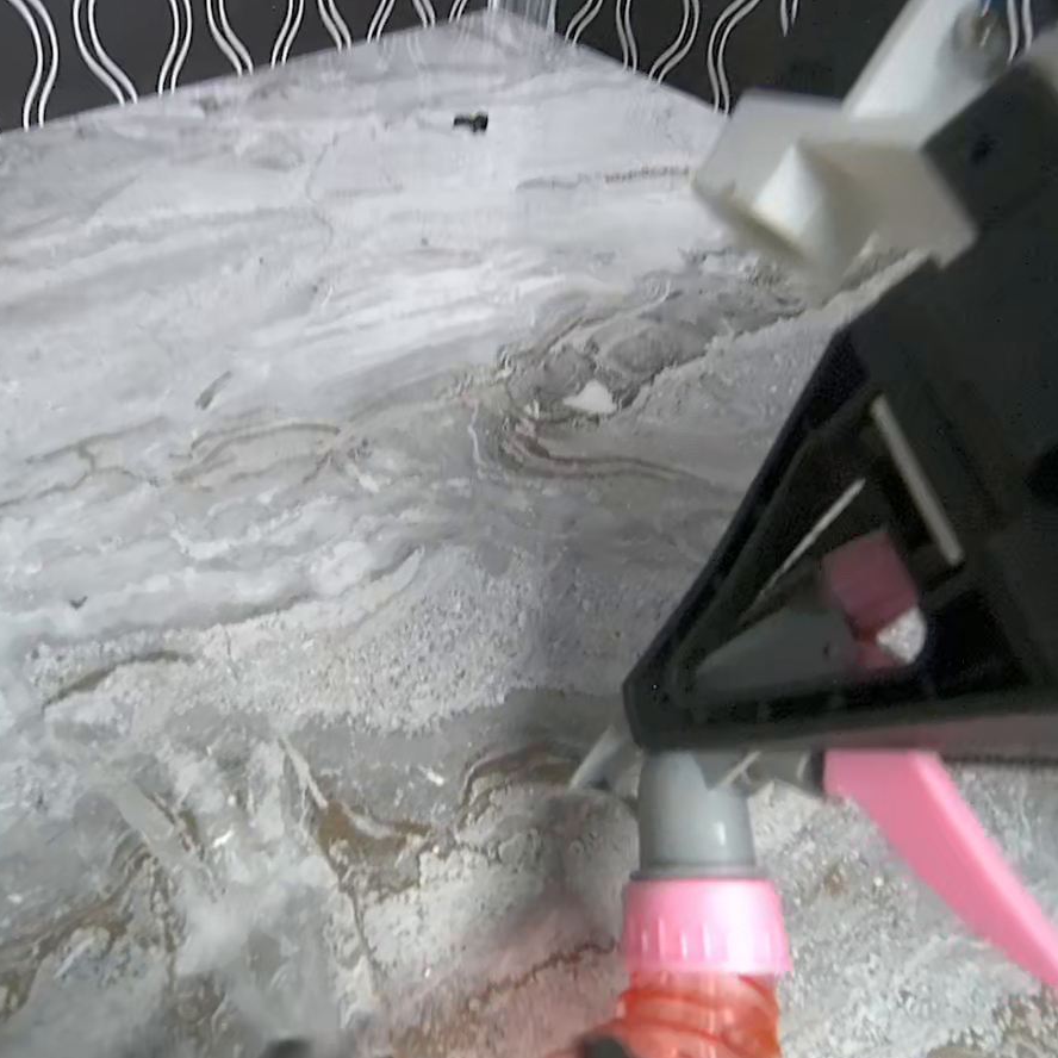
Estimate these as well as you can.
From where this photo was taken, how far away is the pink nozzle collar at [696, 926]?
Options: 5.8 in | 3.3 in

5.8 in

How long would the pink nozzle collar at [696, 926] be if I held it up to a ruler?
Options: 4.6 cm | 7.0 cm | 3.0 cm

3.0 cm

